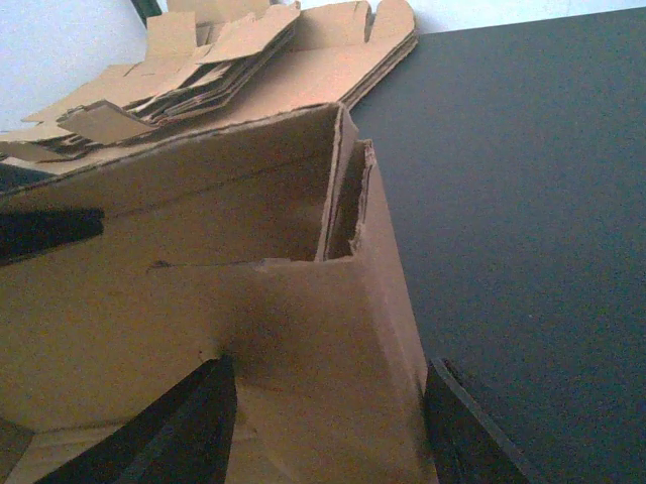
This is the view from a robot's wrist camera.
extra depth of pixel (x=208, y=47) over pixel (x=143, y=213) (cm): 46
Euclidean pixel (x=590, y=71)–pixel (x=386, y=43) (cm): 19
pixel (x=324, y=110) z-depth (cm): 8
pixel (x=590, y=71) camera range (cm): 27
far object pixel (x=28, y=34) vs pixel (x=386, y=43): pixel (x=28, y=34)
